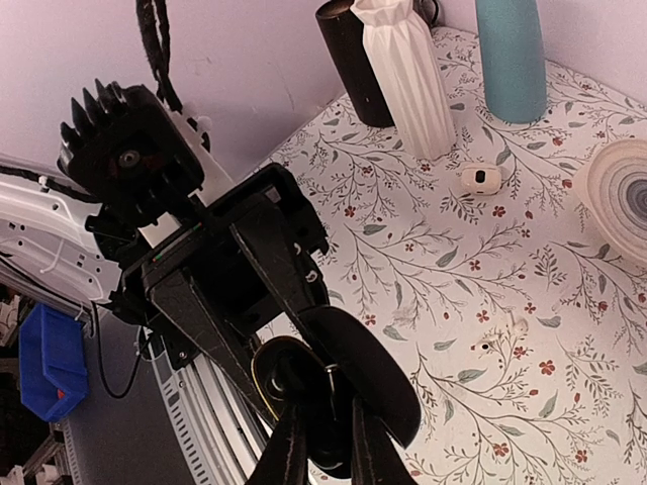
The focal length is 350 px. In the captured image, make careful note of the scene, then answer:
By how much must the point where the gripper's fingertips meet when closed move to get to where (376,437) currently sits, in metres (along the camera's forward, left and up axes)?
(-0.022, -0.011, 0.006)

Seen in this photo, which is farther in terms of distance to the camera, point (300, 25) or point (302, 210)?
point (300, 25)

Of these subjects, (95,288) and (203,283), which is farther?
(95,288)

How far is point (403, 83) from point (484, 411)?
0.370 m

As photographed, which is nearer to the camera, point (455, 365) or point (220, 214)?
point (220, 214)

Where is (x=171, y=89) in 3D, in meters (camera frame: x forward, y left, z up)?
(0.113, 0.058, 0.057)

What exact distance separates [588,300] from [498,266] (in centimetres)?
11.6

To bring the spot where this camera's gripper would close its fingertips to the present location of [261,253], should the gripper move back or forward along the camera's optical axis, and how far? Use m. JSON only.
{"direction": "forward", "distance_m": 0.039}

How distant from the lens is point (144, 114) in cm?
8.6

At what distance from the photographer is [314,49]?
0.621 metres

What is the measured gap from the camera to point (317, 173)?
56.0cm

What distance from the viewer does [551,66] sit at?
0.457 meters

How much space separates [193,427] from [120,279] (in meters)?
0.236

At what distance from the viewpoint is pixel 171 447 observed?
16.73 inches

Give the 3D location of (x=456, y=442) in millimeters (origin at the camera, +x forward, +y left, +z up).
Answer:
(295, -135, -206)

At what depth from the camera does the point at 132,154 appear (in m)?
0.093

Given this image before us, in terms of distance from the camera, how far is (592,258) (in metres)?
0.313

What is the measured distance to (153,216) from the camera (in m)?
0.117

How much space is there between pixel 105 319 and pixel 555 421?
31.75 inches

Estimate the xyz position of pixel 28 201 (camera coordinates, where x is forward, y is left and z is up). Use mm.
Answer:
(218, 252, 33)

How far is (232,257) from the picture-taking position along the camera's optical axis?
14.9cm

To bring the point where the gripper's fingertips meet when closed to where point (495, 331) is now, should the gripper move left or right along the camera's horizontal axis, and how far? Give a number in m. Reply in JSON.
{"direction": "right", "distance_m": 0.183}

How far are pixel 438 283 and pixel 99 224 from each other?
1.156 feet

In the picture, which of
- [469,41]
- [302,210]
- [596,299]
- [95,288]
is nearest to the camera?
[302,210]

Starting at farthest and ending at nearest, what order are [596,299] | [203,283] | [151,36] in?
1. [596,299]
2. [203,283]
3. [151,36]

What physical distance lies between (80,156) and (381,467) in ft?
0.362

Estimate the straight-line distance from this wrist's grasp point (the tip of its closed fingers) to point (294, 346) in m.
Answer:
0.025
